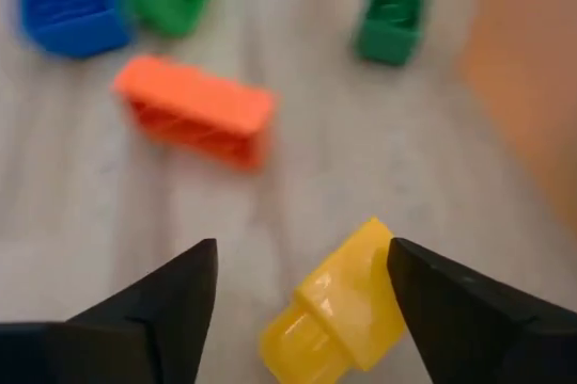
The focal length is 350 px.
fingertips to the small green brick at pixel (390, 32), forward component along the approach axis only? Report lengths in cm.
Roughly 7.7 cm.
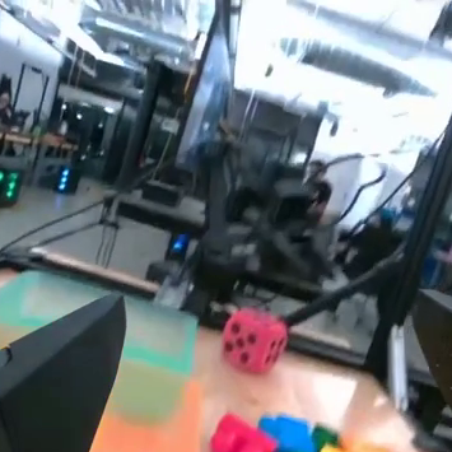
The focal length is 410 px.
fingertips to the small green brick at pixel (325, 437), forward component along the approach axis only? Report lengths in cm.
Roughly 27.1 cm.
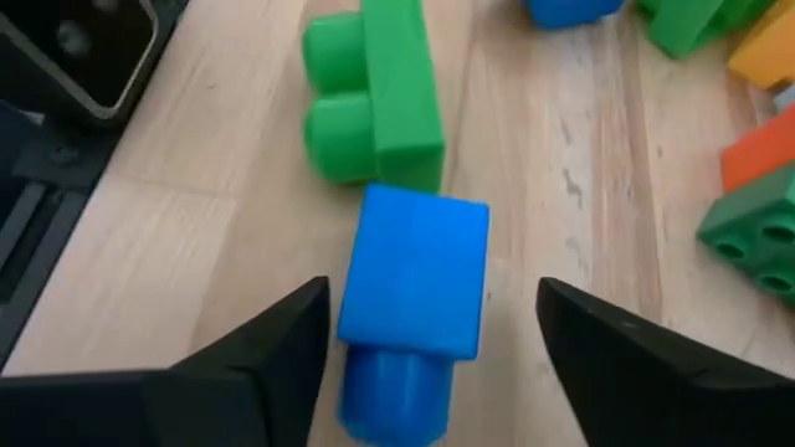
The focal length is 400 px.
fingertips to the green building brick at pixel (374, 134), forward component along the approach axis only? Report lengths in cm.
Roughly 0.9 cm.
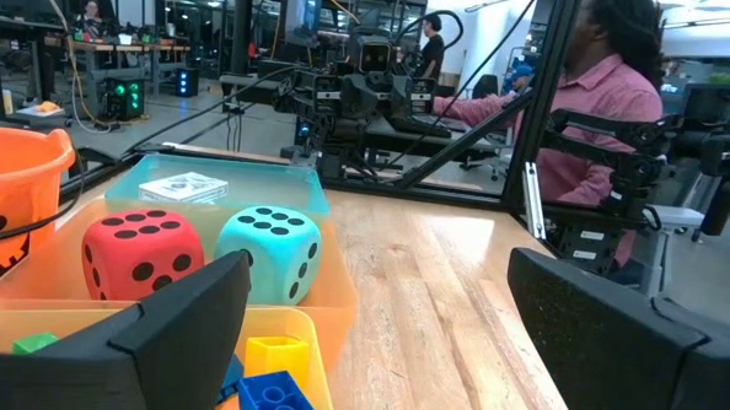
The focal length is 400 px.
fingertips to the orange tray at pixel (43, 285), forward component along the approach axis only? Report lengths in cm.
Roughly 18.4 cm.
